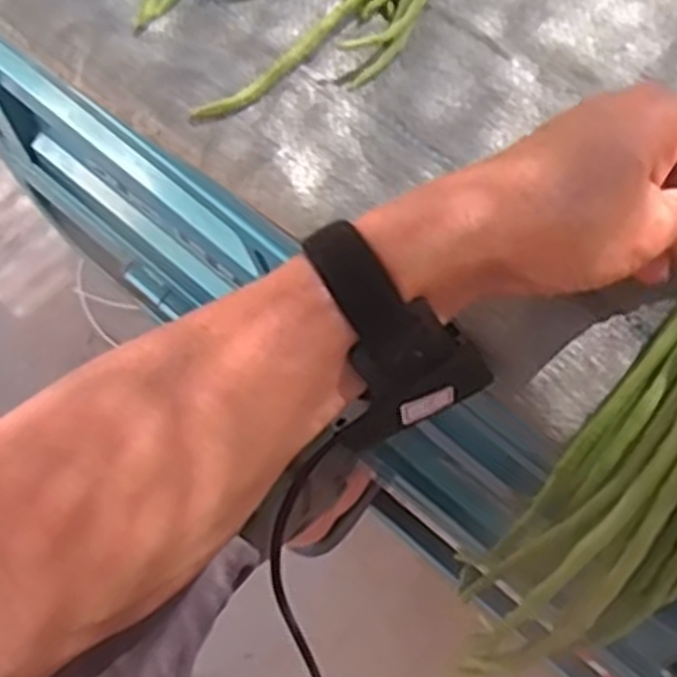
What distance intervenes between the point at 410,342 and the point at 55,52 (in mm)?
258

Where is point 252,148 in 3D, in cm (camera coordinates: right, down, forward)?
(-4.2, -9.2, 42.2)

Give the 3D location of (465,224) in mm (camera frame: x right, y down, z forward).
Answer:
(44, -40, 312)

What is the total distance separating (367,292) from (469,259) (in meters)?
0.039

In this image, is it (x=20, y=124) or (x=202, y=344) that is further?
(x=20, y=124)

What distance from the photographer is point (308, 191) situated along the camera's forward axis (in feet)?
1.369

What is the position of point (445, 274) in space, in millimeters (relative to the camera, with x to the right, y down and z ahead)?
(38, -23, 319)

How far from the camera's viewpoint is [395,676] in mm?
1190

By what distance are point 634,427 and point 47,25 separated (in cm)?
34.7

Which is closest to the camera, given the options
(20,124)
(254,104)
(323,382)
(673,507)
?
(323,382)

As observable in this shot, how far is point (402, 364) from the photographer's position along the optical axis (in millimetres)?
328

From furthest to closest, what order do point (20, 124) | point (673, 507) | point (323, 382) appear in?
1. point (20, 124)
2. point (673, 507)
3. point (323, 382)

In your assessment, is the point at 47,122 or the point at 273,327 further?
the point at 47,122

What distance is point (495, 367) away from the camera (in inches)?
15.74

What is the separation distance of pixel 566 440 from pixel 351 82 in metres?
0.204

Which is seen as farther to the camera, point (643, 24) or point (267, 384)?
point (643, 24)

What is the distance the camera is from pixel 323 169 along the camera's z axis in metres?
0.422

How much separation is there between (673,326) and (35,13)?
0.348m

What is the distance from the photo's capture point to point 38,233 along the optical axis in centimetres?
134.0

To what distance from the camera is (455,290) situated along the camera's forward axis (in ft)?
1.075

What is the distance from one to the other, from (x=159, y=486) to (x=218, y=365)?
4.6 cm

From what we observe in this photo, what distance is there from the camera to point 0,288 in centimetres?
133.4

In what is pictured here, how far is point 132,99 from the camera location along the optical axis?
0.437 metres
